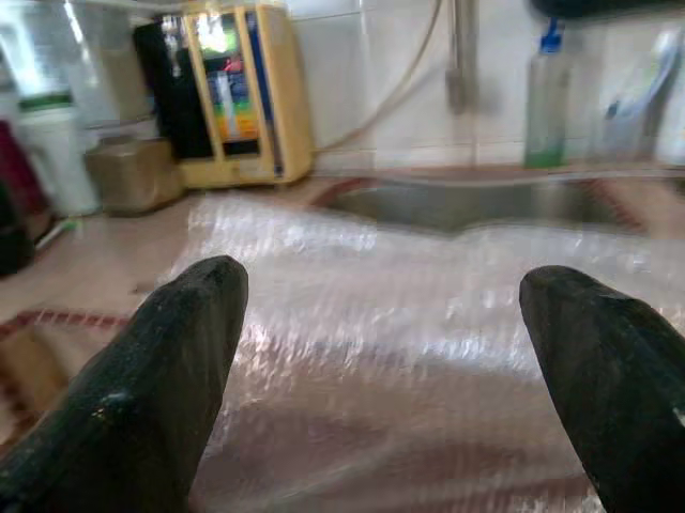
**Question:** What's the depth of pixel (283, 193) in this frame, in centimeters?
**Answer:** 71.2 centimeters

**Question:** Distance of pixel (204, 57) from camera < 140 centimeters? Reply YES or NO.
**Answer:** YES

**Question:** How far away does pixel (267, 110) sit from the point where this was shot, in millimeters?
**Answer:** 669 millimeters

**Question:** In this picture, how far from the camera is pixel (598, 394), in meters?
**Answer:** 0.072 meters

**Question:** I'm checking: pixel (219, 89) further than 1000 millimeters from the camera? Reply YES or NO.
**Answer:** NO

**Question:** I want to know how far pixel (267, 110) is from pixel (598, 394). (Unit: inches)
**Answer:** 26.2 inches

